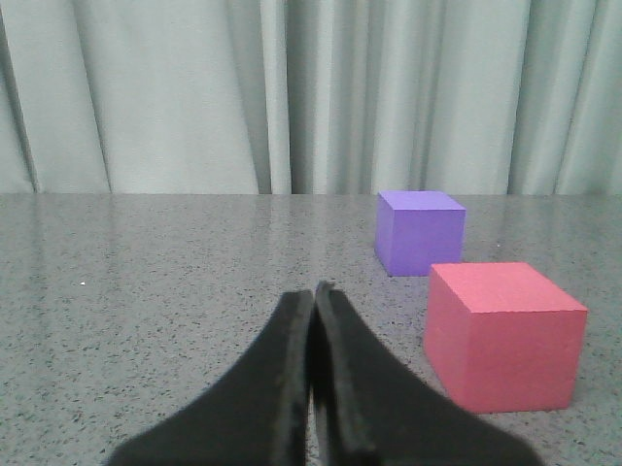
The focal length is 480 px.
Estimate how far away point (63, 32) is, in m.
0.57
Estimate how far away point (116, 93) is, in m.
0.61
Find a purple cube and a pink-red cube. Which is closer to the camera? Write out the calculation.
Purple cube: pixel (419, 231), depth ≈ 39.7 cm
Pink-red cube: pixel (505, 334), depth ≈ 23.5 cm
Compare the depths: 23.5 < 39.7
Closer: pink-red cube
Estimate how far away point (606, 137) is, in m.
0.68
